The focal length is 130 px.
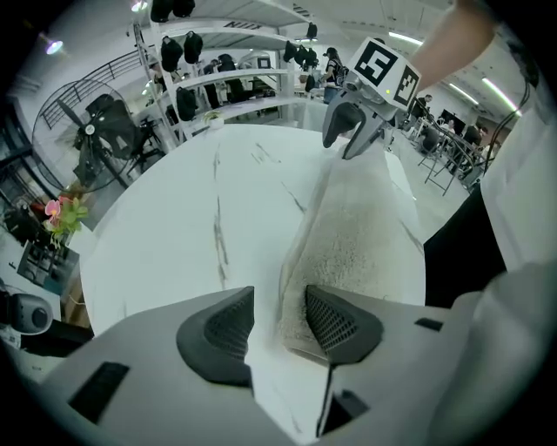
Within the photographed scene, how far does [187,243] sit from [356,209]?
0.228 metres

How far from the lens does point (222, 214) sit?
18.5cm

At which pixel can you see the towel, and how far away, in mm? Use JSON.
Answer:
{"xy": [357, 227], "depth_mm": 139}

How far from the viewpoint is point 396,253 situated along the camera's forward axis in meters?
0.128

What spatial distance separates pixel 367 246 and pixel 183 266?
0.222m

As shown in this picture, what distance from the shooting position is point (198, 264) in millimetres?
144

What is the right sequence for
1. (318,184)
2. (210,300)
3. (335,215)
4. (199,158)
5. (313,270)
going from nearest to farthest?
(210,300), (313,270), (335,215), (318,184), (199,158)

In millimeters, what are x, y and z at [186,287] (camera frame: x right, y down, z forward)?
(-109, 76, 127)

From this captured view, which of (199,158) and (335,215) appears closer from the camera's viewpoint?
(335,215)

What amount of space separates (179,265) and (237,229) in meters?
0.090

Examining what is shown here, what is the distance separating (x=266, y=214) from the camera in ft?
0.594

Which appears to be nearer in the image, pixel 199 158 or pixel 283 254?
pixel 283 254

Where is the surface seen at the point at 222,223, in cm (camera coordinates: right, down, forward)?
(-8.0, 0.1, 17.6)

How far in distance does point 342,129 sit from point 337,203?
0.179 metres

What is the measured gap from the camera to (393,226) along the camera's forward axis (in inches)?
5.99

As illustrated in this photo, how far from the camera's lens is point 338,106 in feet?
0.583

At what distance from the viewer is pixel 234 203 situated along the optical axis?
0.645ft

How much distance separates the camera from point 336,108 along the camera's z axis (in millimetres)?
182
